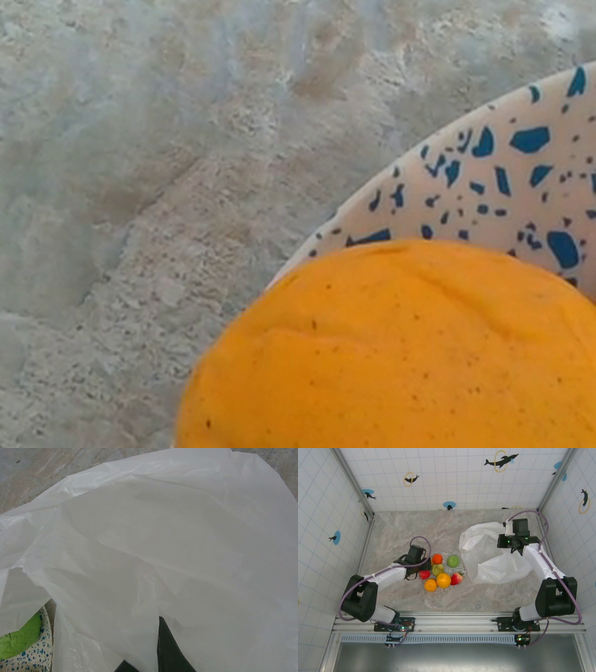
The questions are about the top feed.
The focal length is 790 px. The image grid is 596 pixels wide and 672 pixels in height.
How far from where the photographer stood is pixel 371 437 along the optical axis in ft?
0.262

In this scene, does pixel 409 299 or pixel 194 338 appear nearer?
pixel 409 299

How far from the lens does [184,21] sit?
156 millimetres

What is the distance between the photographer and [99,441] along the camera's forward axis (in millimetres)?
136

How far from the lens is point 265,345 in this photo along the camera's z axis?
9.5cm

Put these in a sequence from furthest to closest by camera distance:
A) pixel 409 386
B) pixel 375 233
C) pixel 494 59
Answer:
pixel 494 59
pixel 375 233
pixel 409 386

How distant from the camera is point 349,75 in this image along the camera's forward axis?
0.158 m

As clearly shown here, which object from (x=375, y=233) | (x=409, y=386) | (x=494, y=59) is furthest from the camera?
(x=494, y=59)

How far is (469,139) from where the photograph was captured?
14.3cm

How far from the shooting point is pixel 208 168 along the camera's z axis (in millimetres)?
150

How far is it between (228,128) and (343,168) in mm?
23

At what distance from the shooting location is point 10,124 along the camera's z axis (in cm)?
14.8

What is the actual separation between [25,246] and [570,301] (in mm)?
95

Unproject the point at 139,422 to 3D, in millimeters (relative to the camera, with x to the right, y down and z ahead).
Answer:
(-28, 35, 138)

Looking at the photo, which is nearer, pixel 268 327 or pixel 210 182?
pixel 268 327

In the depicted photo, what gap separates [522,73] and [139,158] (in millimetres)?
78

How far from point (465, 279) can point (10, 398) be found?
0.276ft

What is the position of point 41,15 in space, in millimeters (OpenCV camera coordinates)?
(-48, -38, 153)

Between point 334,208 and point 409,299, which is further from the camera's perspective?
point 334,208

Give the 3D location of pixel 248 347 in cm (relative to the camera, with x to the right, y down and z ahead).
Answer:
(-0.6, 1.5, 9.7)

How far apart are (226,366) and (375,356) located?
0.068 feet

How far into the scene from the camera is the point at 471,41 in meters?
0.162
